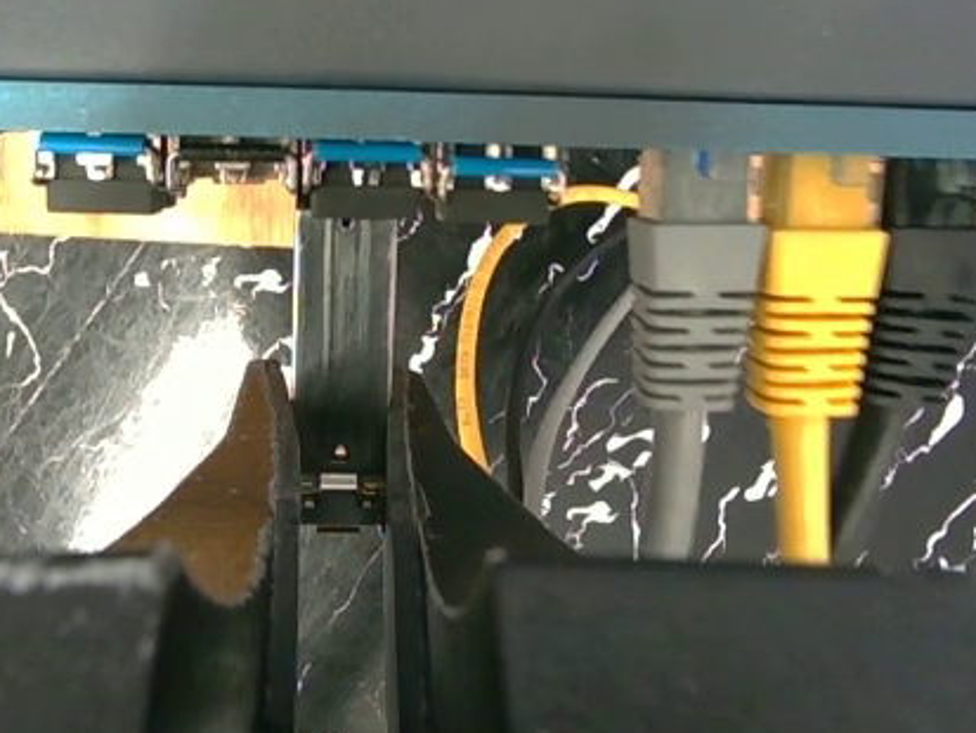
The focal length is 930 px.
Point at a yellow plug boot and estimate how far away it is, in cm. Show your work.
Pixel: (818, 202)
Edge pixels: (749, 353), (864, 362)
Span in the image = √((864 - 749)² + (362 - 353)²) = 115 px
Actual span ≈ 1.3 cm
Distance from the camera = focal length · actual span / span in the image = 930 · 1.3 / 115 = 10.5 cm
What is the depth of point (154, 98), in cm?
9.0
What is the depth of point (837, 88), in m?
0.092
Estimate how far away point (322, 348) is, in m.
0.129
